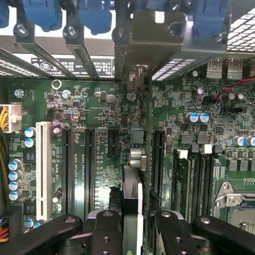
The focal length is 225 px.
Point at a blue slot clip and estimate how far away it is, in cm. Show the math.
Pixel: (93, 8)
Edges: (79, 12), (110, 11)
Size in the image = sqrt((110 - 79)^2 + (12 - 11)^2) = 31 px
Actual size ≈ 1.1 cm
Distance = focal length * actual size / size in the image = 225 * 1.1 / 31 = 8.0 cm
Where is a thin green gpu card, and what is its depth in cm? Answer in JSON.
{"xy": [133, 207], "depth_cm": 12.2}
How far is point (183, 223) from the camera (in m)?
0.101
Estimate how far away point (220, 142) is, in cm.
20.8
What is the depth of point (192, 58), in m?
0.108
